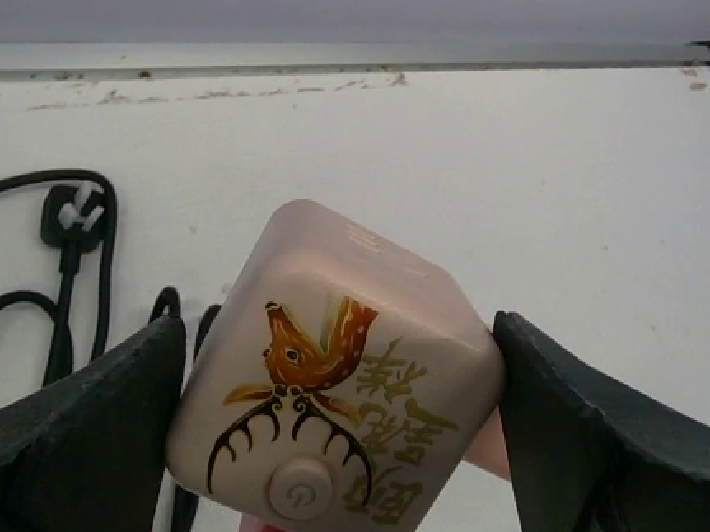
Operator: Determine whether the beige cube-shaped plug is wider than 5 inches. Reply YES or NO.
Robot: NO
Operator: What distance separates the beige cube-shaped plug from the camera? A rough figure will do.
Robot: The beige cube-shaped plug sits 5 inches from the camera.
